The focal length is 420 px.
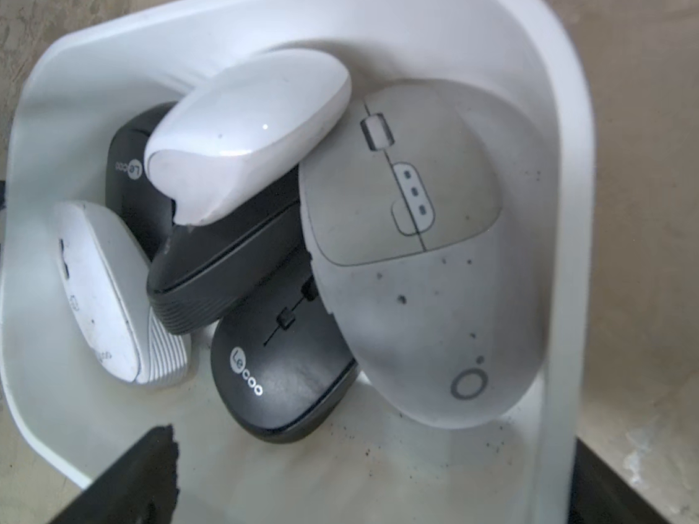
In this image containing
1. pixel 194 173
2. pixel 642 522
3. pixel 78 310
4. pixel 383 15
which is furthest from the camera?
pixel 78 310

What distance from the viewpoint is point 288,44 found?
0.139m

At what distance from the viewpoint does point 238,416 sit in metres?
0.161

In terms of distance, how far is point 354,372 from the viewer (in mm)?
154

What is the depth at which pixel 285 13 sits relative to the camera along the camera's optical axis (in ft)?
0.412

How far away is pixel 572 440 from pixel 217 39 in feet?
0.502

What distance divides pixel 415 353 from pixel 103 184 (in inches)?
7.09

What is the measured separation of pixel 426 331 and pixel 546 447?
1.54 inches

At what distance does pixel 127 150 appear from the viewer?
194mm

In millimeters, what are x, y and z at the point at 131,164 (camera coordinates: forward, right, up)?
(192, -101, 43)

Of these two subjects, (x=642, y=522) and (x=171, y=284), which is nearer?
(x=642, y=522)

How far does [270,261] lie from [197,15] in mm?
83

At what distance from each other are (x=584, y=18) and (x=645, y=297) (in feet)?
0.290

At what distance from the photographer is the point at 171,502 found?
0.332 feet

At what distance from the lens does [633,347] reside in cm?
13.3

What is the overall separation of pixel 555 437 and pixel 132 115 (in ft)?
0.688

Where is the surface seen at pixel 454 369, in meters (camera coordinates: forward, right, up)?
(0.112, 0.027, -0.025)

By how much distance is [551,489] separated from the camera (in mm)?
80

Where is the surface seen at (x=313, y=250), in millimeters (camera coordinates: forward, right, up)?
(125, -11, 4)

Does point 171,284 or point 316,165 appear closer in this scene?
point 316,165

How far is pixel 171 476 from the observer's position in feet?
0.330

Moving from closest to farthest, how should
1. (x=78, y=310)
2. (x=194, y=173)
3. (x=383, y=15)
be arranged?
(x=383, y=15) → (x=194, y=173) → (x=78, y=310)

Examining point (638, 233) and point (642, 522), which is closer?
point (642, 522)
